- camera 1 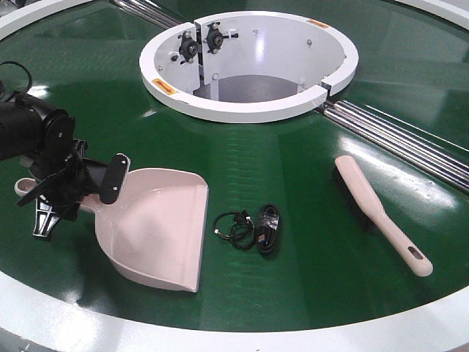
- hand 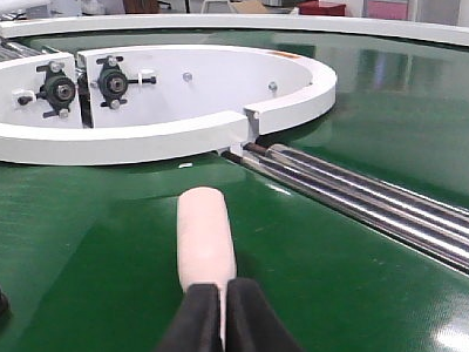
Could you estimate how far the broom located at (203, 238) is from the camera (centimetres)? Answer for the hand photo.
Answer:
approximately 40.0 cm
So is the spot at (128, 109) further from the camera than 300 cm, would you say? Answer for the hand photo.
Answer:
no
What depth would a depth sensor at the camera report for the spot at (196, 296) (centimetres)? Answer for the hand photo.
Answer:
approximately 11.6 cm
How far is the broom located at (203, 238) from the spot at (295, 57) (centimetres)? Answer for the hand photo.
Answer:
approximately 74.2 cm
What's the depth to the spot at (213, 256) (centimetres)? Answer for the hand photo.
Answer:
approximately 37.9 cm
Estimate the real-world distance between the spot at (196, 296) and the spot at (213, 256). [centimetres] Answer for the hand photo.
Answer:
approximately 26.5 cm
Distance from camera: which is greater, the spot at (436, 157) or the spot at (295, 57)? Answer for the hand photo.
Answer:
the spot at (295, 57)
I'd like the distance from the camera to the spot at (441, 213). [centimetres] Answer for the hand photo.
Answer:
approximately 57.0 cm
